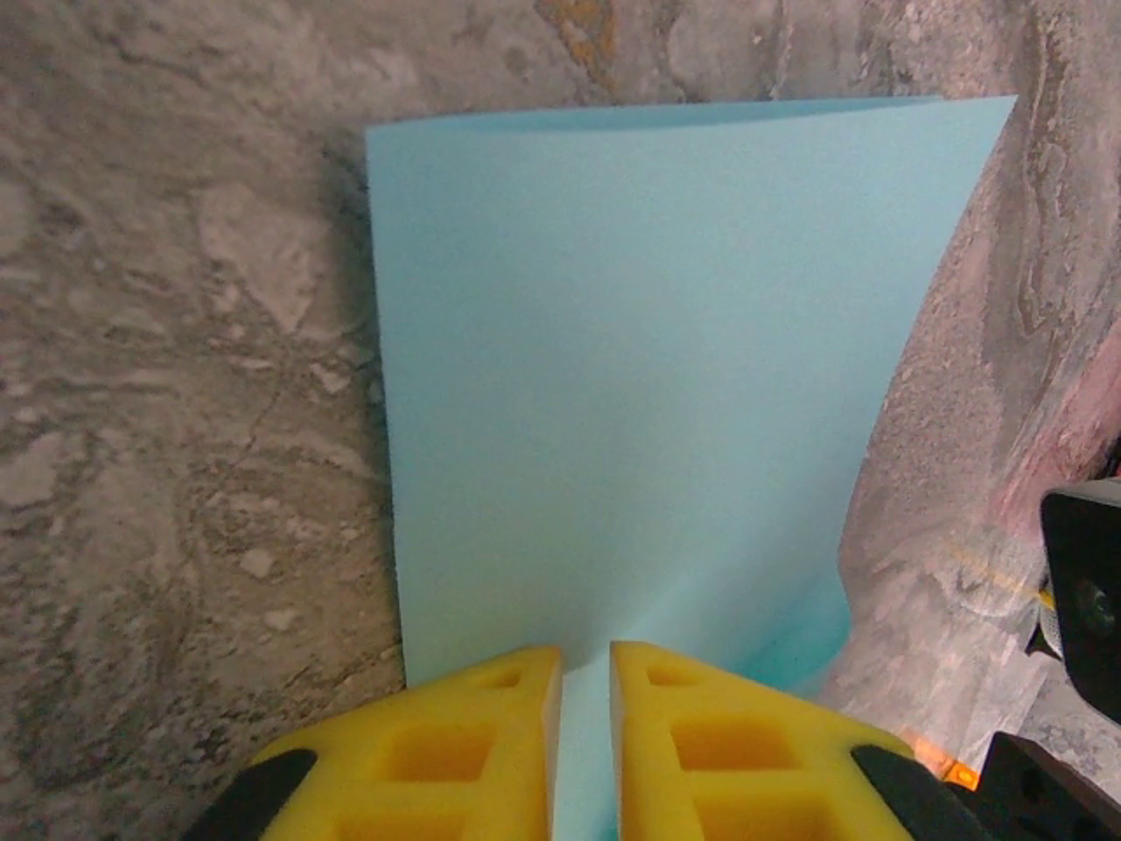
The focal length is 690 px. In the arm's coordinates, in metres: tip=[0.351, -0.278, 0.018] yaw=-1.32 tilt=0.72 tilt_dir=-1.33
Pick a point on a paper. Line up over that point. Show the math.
Paper: at (648, 310)
Going straight down, the gripper lands at: (566, 669)
Error right in the image: about 0.010 m
Error up in the image: about 0.050 m
Image right, in the arm's axes = (cos(yaw), sin(yaw)) = (cos(-1.32), sin(-1.32)) = (0.248, -0.969)
Image up, in the arm's axes = (-sin(yaw), cos(yaw)) = (0.969, 0.248)
Move = error right * image right + error up * image up = 0.010 * (0.248, -0.969) + 0.050 * (0.969, 0.248) = (0.051, 0.003) m
Target = tip + move = (0.351, -0.278) + (0.051, 0.003) = (0.402, -0.275) m
Distance to move = sqrt(0.051^2 + 0.003^2) = 0.051 m
Lined up before the move (within 0.02 m)? 0.051 >= 0.02, so no
